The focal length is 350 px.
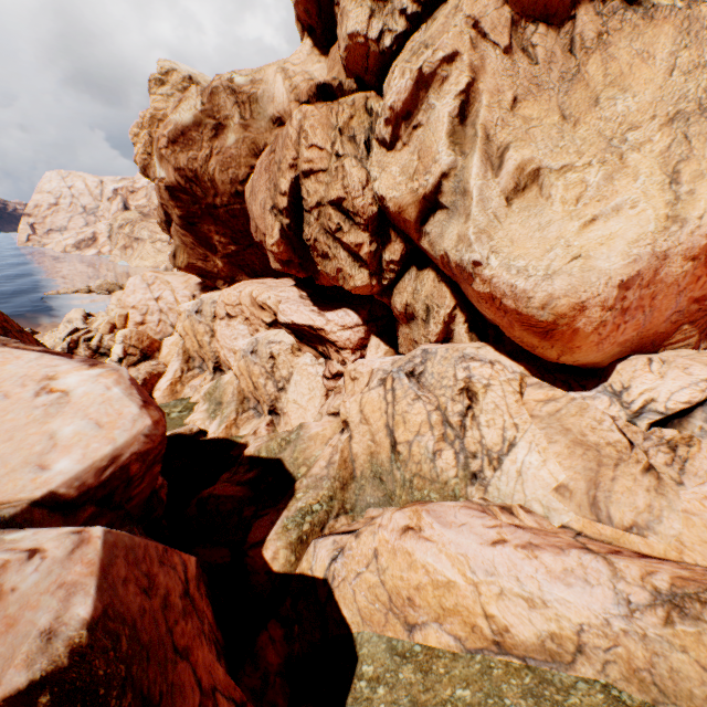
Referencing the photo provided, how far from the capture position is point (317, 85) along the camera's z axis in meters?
18.0

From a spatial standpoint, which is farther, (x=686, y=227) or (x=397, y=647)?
(x=686, y=227)

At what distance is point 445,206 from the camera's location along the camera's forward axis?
42.3 ft

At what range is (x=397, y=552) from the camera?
32.1ft

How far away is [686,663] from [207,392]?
1149 inches

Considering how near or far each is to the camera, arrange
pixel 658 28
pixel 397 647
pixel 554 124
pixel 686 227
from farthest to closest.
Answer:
1. pixel 658 28
2. pixel 554 124
3. pixel 686 227
4. pixel 397 647

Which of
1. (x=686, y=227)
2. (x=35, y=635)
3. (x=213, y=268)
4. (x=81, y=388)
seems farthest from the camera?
(x=213, y=268)

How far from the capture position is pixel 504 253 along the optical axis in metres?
10.7

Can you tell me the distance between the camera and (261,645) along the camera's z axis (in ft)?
32.1

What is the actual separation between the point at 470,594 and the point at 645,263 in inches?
403

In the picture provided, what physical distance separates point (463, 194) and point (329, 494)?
1215 centimetres

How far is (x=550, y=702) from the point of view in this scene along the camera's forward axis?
6949 millimetres

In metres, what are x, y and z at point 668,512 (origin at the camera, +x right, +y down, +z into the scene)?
(8.27, 4.16, 9.27)

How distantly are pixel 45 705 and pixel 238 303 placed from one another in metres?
25.7

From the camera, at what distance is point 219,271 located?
31547 millimetres

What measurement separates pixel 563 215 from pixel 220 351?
25.0 meters

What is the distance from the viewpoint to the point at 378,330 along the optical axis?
22.5 m

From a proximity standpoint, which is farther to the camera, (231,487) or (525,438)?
(231,487)

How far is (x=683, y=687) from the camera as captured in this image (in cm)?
630

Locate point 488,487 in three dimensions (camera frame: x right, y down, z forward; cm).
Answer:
(462, 458, 1206)

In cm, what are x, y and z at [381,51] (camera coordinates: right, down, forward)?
(129, -1385, 1620)

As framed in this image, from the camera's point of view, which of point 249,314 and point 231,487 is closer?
point 231,487

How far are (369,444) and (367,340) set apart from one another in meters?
8.66
